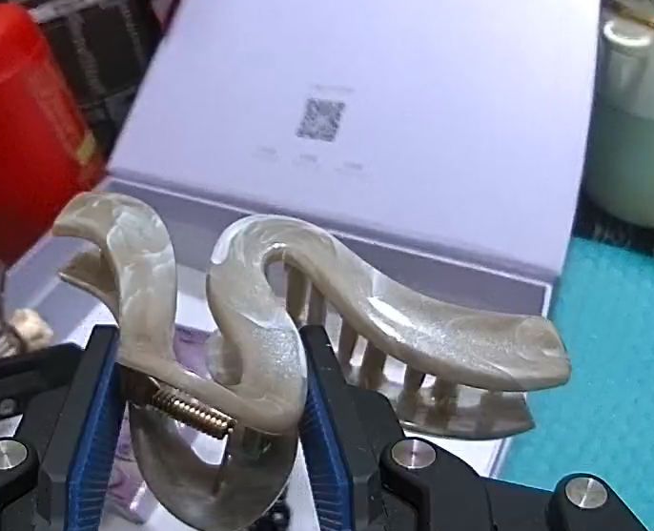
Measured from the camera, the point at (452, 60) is 23.2 cm away.
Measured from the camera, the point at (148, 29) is 32.5 cm away.
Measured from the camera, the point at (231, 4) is 28.3 cm away.
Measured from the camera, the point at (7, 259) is 28.9 cm away.
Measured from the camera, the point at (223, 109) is 26.8 cm away.
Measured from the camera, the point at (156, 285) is 11.8 cm away.
